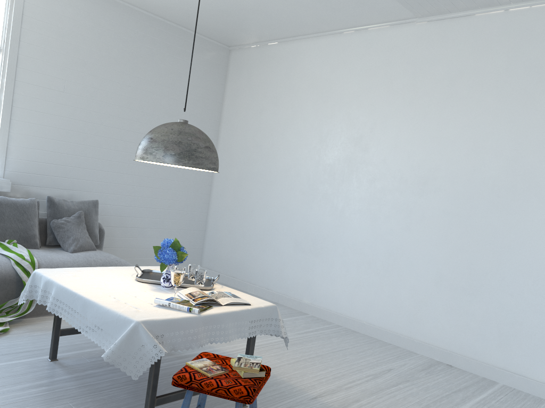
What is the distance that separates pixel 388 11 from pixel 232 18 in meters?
2.06

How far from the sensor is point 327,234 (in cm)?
602

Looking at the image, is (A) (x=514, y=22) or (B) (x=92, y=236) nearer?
(A) (x=514, y=22)

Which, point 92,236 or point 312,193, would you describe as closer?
point 92,236

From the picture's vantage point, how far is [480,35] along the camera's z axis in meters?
4.87

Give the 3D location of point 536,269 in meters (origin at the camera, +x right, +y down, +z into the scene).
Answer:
(2.45, 0.53, 4.38)

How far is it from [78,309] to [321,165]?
3915 millimetres

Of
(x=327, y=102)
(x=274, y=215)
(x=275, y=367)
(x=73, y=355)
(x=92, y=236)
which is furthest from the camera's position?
(x=274, y=215)

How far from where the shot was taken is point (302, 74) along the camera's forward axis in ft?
21.2

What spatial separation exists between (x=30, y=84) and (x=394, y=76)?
424 cm

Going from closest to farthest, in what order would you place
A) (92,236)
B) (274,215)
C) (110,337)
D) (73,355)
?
1. (110,337)
2. (73,355)
3. (92,236)
4. (274,215)

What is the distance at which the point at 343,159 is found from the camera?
5.92 meters

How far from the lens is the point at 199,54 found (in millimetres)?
7131

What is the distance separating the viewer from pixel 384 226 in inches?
216

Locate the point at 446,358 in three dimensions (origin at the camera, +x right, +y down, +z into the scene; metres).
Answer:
(1.80, 1.51, 4.87)

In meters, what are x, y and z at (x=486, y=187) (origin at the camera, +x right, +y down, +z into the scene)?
(2.14, -0.25, 4.73)

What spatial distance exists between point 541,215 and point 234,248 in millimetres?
4163

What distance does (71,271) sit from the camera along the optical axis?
3.49 m

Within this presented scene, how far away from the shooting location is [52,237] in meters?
5.34

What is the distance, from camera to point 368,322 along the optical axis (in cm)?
554

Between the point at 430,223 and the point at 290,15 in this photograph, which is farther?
the point at 290,15

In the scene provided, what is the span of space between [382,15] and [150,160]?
365cm

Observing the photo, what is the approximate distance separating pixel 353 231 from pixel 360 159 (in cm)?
88
